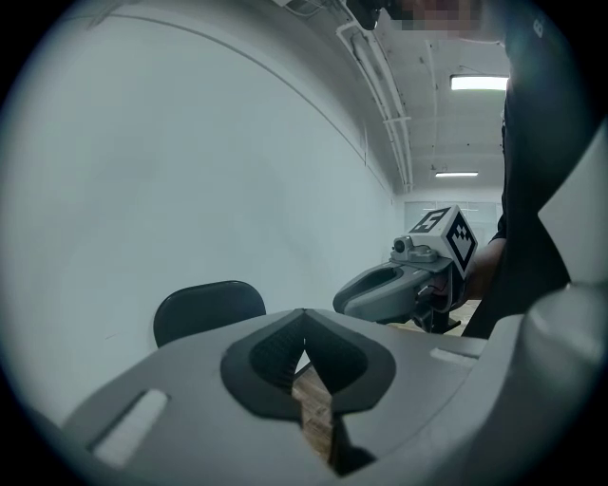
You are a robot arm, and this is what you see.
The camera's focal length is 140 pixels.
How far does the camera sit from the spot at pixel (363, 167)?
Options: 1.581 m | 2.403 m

1.581 m

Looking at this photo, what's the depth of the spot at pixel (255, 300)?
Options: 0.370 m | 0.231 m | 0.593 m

0.593 m

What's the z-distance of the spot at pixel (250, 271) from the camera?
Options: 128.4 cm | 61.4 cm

61.4 cm

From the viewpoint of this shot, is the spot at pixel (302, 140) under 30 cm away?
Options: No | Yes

No

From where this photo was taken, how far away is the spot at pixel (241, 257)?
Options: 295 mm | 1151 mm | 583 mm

583 mm

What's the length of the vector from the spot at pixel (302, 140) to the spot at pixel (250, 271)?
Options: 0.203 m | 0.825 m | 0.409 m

0.825 m

